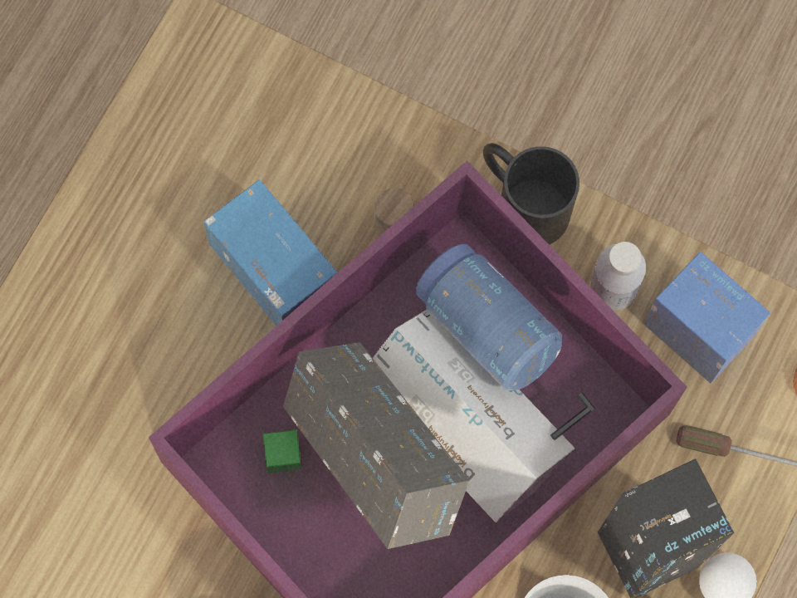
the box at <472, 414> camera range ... 6.4 feet
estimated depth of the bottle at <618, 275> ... 6.6 feet
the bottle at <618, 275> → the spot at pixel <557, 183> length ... 0.5 feet
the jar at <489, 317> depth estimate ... 6.4 feet
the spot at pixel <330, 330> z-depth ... 6.8 feet
